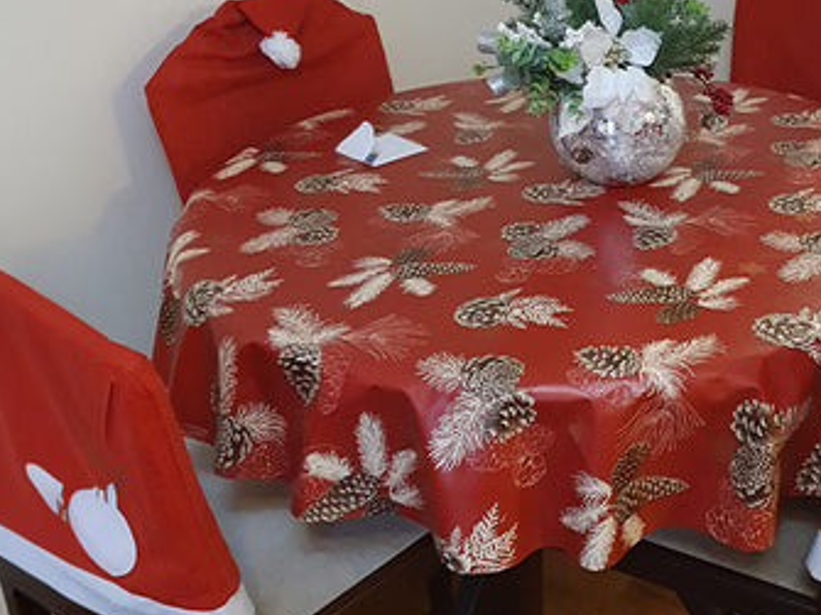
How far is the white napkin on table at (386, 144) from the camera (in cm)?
194.0
